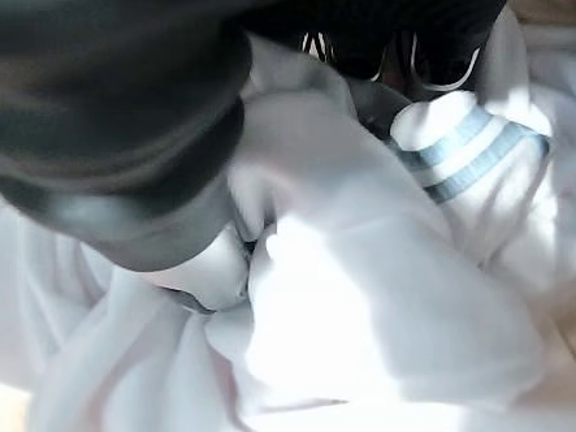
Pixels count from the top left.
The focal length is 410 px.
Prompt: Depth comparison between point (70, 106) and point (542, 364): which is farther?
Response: point (542, 364)

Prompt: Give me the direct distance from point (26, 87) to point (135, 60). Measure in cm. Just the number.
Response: 1.4

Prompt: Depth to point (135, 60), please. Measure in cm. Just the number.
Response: 5.6

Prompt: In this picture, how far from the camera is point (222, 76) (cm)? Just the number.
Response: 6.5

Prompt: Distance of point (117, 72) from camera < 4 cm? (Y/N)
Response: N

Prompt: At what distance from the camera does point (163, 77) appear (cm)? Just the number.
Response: 6.0

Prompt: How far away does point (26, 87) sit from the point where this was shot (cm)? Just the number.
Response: 5.4

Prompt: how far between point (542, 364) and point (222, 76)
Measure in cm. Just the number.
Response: 8.2

